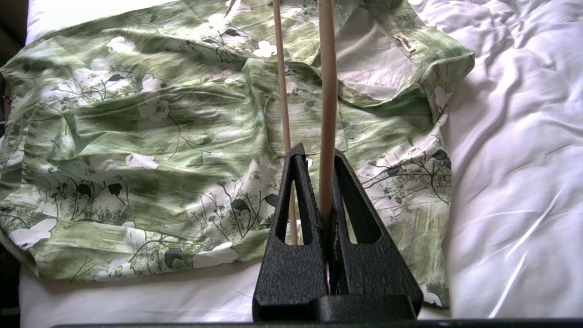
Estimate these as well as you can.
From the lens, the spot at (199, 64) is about 472 millimeters away.
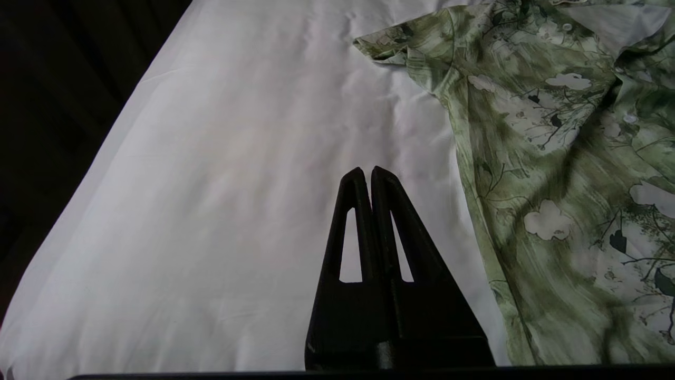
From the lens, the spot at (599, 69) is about 472 millimeters away.
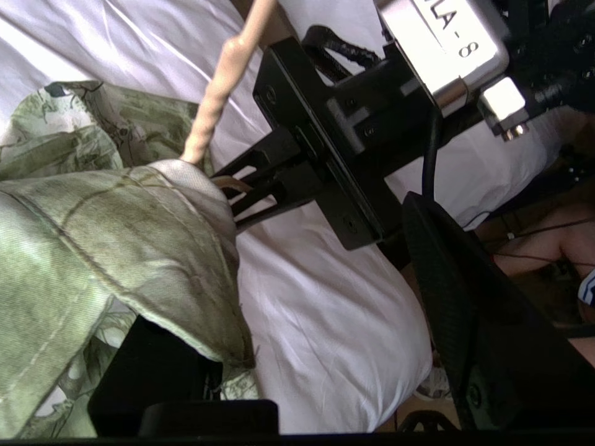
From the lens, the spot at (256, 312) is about 446 millimeters away.
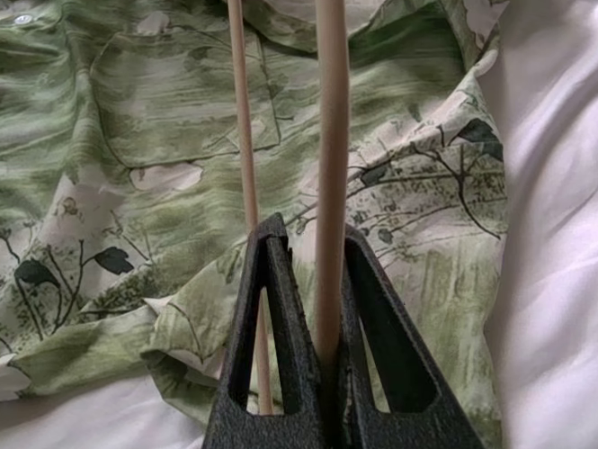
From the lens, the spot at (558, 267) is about 313 millimeters away.
